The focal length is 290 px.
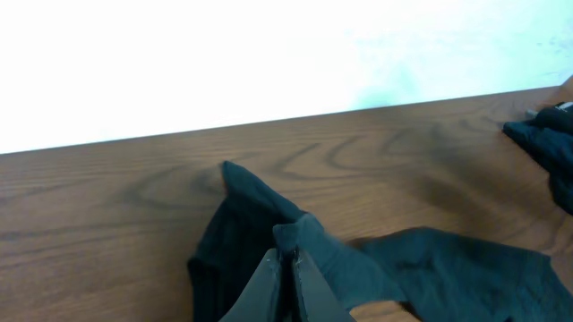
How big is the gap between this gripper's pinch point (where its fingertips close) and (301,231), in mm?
254

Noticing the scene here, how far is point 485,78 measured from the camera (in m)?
0.654

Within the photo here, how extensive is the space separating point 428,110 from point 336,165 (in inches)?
11.51

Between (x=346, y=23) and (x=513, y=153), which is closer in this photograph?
(x=346, y=23)

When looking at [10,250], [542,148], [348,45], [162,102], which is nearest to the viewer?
[10,250]

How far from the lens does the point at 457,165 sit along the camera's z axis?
1.710 feet

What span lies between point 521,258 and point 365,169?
25.1cm

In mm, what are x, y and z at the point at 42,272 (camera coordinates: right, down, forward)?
(-253, 114, 295)

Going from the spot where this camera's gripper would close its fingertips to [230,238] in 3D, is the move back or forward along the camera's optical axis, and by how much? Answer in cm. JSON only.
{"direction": "forward", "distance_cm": 25.7}

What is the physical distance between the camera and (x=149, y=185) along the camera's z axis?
0.380 m

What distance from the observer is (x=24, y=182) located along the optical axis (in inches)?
13.83

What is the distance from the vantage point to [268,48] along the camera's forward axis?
15.59 inches

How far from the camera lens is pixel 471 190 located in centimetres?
48.8

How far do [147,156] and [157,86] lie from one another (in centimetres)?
10.0

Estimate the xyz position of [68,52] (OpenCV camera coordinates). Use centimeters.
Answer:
(-23.8, -11.8, 31.0)

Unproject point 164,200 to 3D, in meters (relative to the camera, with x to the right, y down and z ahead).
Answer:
(-0.160, 0.050, 0.371)

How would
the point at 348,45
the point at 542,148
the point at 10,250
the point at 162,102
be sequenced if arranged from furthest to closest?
the point at 542,148 > the point at 348,45 > the point at 162,102 > the point at 10,250

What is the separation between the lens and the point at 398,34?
463 mm

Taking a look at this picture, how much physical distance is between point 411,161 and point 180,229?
387mm

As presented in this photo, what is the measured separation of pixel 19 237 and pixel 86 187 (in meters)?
0.080

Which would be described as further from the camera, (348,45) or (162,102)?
(348,45)

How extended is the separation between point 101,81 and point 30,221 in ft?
0.582

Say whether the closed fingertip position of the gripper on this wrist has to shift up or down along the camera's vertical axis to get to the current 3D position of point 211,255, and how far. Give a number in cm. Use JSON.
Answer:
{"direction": "down", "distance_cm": 7.4}

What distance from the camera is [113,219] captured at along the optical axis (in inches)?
13.49

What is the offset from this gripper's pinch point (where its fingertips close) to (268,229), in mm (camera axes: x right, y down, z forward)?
(-25, 50, 265)

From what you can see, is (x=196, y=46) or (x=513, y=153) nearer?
(x=196, y=46)

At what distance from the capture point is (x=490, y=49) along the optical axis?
57.9 centimetres
